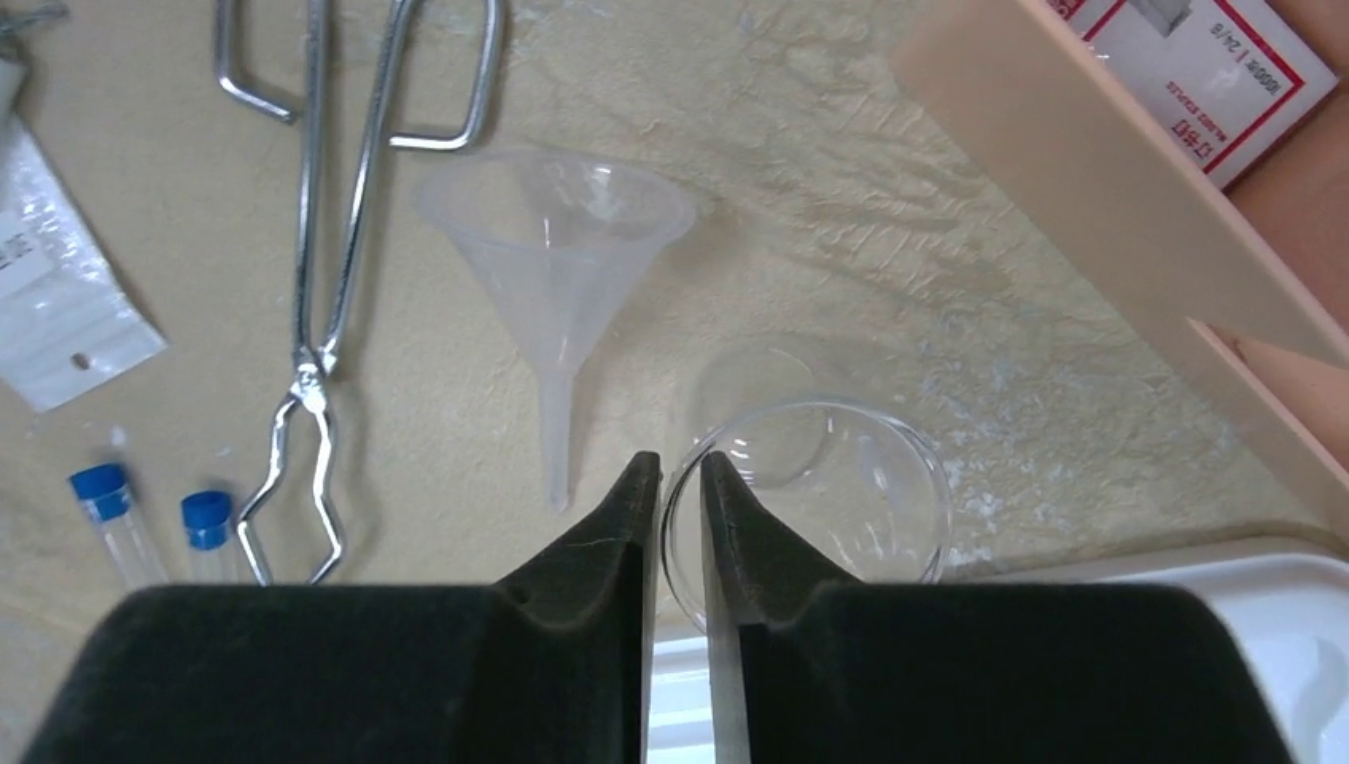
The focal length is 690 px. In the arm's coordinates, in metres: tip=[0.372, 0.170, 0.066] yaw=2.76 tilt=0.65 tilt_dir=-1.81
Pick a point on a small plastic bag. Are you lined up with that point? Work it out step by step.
Small plastic bag: at (77, 335)
Where the gripper would land, going straight down: (700, 399)
Error right in the image ≈ -0.197 m
Error up in the image ≈ 0.016 m
Image right, in the arm's axes = (cos(yaw), sin(yaw)) = (cos(2.76), sin(2.76)) = (-0.928, 0.372)
Image up, in the arm's axes = (-sin(yaw), cos(yaw)) = (-0.372, -0.928)
Move = error right · image right + error up · image up = -0.197 · (-0.928, 0.372) + 0.016 · (-0.372, -0.928) = (0.177, -0.088) m
Target = tip + move = (0.372, 0.170) + (0.177, -0.088) = (0.549, 0.082) m
Length of the move = √(0.177² + (-0.088)²) = 0.198 m
Lined up (within 0.02 m)? 0.198 ≥ 0.02, so no
